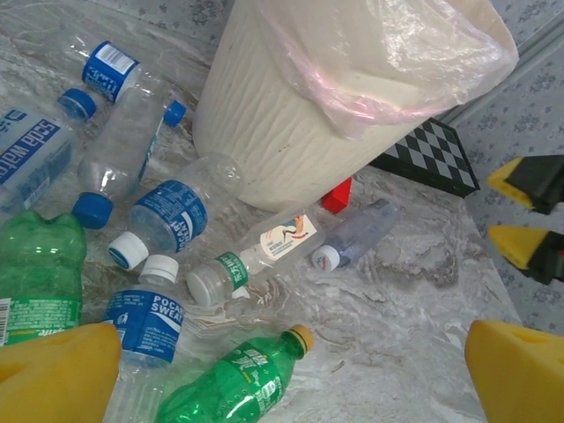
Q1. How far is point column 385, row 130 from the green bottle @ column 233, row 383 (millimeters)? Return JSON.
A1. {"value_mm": 262}

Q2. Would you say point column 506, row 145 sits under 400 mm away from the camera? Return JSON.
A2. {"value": false}

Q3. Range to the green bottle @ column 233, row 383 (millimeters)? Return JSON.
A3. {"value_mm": 282}

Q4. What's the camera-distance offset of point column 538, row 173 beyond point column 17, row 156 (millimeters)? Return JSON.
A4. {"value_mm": 54}

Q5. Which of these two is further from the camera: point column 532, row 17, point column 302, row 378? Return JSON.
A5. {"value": "point column 532, row 17"}

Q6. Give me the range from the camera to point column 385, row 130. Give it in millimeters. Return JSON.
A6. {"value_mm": 329}

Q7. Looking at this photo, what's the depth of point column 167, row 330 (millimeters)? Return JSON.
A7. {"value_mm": 275}

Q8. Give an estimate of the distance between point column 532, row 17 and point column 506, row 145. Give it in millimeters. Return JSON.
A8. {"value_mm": 259}

